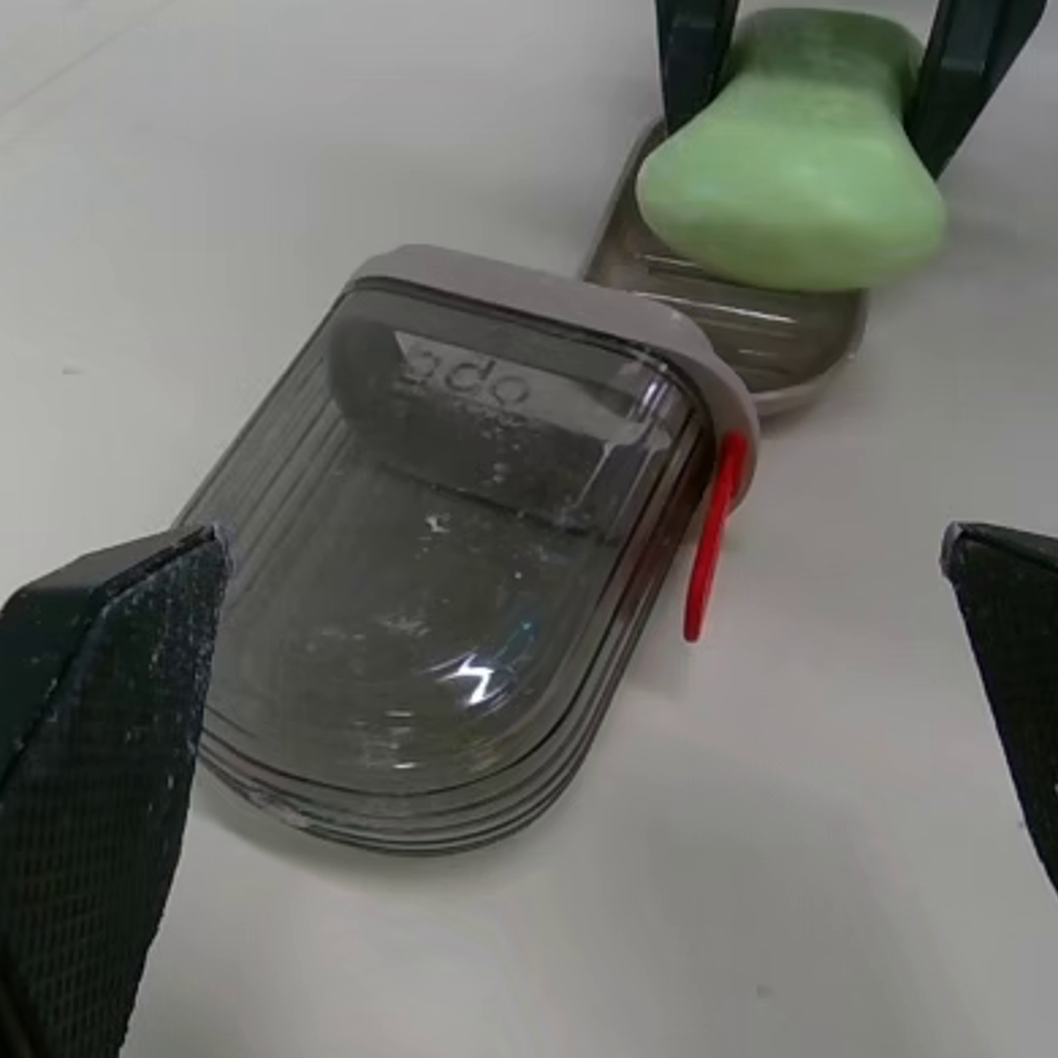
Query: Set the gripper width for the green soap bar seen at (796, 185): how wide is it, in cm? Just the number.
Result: 4.6
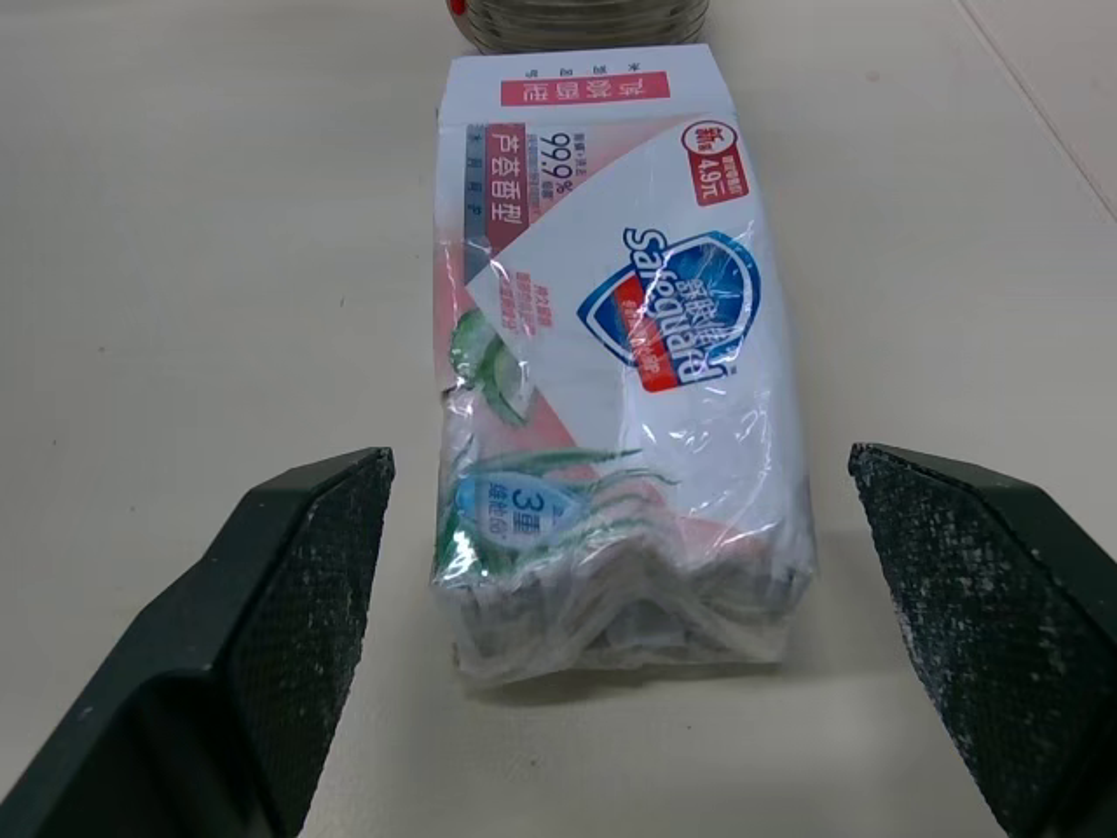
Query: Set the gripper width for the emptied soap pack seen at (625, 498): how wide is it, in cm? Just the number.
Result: 5.4
